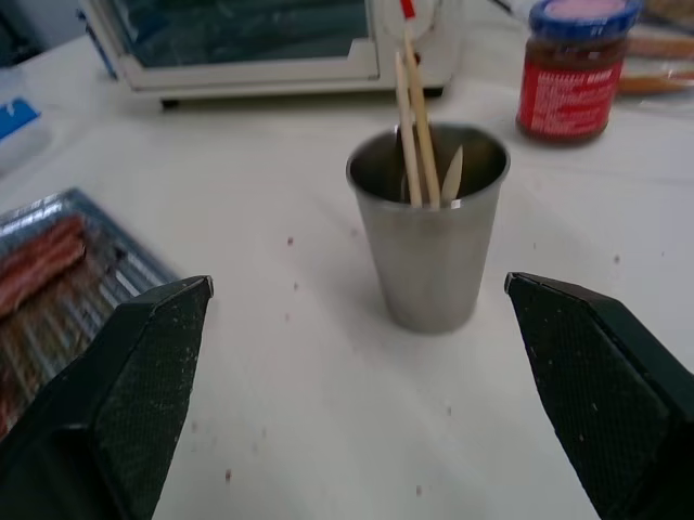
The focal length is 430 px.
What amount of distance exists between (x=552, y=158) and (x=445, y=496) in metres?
0.244

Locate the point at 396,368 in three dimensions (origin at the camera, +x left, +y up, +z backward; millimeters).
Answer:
(-28, -54, -212)

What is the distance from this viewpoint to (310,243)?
28.9 cm

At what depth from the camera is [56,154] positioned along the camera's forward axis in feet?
1.486

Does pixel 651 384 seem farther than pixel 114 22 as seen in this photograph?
No

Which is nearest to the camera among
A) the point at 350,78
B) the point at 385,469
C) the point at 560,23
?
the point at 385,469

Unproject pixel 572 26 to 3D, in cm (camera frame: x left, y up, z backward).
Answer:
(-14.2, 14.3, -25.9)

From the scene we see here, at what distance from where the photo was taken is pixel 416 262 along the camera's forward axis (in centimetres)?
18.6

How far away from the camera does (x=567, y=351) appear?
79 millimetres

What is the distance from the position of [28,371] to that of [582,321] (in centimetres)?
28.2

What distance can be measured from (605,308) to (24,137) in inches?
24.13

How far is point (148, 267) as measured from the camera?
291 mm

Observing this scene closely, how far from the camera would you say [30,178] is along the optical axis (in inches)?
16.48

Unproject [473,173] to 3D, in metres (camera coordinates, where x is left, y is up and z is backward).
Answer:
(-0.062, 0.040, -0.197)

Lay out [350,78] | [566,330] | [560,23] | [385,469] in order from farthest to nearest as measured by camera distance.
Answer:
[350,78] → [560,23] → [385,469] → [566,330]

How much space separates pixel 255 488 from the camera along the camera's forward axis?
183 mm

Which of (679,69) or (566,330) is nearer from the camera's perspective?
(566,330)

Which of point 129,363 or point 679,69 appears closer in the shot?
point 129,363

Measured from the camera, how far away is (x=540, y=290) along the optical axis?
0.089 m

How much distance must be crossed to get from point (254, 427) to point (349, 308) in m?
0.081

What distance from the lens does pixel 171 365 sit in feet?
0.258

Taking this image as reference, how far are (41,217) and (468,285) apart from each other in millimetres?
350

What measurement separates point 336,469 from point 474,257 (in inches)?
4.32
